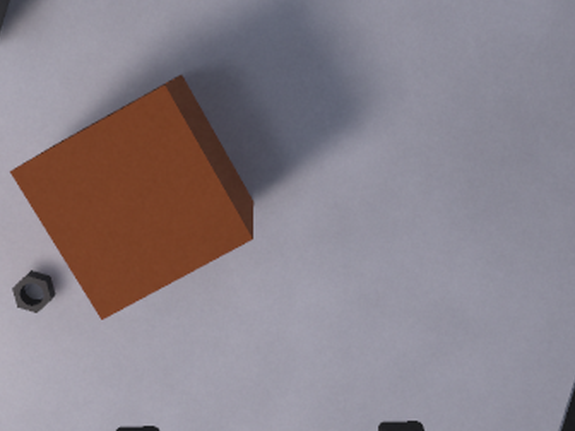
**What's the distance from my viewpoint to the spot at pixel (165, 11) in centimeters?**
28.1cm

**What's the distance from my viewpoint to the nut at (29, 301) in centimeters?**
30.0cm

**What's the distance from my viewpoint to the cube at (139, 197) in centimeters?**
24.2cm

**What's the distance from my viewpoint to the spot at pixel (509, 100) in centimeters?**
29.3cm

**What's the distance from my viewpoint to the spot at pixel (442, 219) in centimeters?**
30.3cm

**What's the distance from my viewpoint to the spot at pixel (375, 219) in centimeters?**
30.2cm

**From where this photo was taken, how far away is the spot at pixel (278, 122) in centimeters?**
29.2cm

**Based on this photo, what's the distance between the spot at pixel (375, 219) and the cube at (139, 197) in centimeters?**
9.8cm

